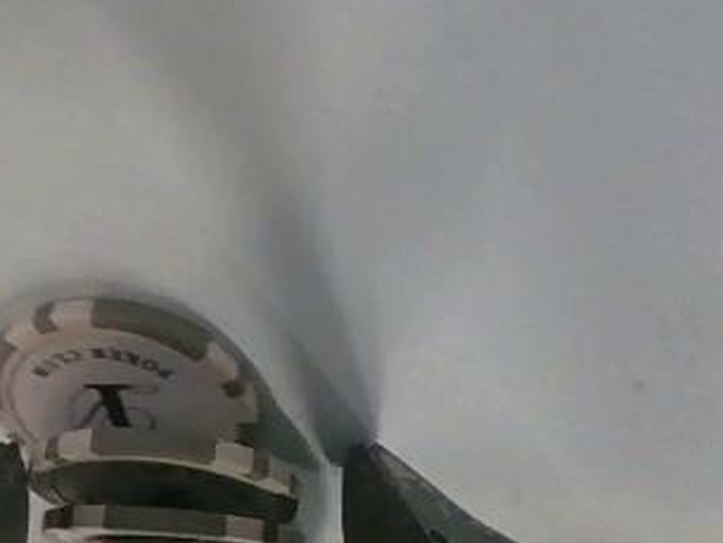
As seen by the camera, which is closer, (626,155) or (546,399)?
(626,155)

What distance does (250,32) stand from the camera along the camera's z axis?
4.19 inches

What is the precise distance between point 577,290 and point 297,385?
0.039 m

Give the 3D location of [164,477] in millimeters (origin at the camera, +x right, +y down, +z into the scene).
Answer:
(-27, 28, 138)

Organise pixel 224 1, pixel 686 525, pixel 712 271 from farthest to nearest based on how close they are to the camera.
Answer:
pixel 686 525
pixel 712 271
pixel 224 1

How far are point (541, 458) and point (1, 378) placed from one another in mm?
77

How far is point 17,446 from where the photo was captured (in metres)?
0.139

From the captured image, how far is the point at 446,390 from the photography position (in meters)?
0.139

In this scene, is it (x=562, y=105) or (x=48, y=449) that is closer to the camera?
(x=562, y=105)

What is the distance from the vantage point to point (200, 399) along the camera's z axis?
5.40 inches

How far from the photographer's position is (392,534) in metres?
0.107

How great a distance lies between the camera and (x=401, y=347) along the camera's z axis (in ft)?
0.443

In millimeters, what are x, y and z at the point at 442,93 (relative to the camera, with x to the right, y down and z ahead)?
(8, -18, 111)

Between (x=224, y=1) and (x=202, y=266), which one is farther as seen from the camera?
(x=202, y=266)

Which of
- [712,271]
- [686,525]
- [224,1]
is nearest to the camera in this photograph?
[224,1]

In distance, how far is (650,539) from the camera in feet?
0.519

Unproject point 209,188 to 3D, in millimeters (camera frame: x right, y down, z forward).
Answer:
(-18, -10, 120)

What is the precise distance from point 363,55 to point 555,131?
0.86 inches

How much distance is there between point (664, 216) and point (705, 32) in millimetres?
22

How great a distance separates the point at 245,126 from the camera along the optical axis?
0.374 feet

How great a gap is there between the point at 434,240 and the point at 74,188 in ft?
0.142

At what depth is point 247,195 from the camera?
120 mm

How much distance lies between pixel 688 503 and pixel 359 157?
7.4 cm
